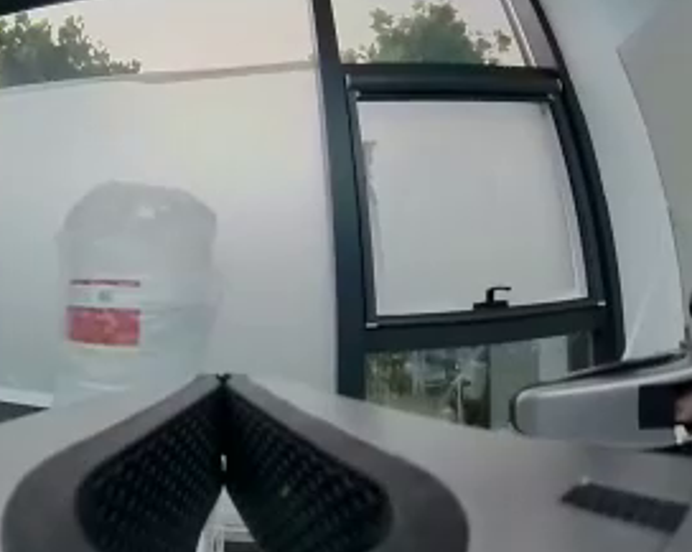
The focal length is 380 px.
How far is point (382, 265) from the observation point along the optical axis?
1186 millimetres

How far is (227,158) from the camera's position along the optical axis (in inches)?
45.22

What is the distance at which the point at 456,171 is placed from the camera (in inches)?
49.65

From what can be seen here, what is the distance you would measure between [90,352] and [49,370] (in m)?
0.790

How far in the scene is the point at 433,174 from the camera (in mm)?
1243

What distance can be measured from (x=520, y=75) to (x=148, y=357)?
146.8 centimetres

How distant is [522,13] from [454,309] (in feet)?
4.003

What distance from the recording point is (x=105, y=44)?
1.117 meters

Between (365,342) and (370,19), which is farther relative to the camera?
(370,19)

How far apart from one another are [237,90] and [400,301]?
87.0 cm

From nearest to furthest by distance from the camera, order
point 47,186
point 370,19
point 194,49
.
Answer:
point 47,186 → point 194,49 → point 370,19

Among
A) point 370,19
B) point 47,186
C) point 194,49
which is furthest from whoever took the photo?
point 370,19

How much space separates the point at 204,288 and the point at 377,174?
780mm

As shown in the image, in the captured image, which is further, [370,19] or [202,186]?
[370,19]

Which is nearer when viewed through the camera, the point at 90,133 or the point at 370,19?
the point at 90,133

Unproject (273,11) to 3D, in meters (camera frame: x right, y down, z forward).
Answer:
(-0.222, -1.009, 1.244)

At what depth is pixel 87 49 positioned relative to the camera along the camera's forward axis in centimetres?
110.2

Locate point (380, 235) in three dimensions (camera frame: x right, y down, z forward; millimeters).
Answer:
(105, -120, 1192)

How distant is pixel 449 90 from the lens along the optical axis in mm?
1246

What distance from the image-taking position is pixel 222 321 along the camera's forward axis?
1116 millimetres

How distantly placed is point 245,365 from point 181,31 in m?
1.239

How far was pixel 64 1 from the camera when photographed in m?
1.073

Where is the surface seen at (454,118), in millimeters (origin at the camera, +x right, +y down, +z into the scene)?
(387, -513, 1275)
